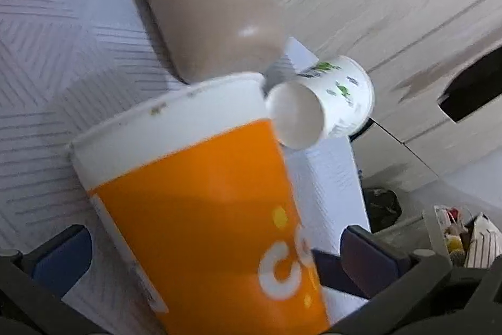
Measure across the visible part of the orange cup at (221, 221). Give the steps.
Physical size ≈ 6.5 cm
Edges: (119, 250), (294, 202)
Size in the image = sqrt((294 - 119)^2 + (250 - 202)^2) = 181 px
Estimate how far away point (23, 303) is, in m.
0.070
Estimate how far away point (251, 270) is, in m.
0.127
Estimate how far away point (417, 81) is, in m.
0.829
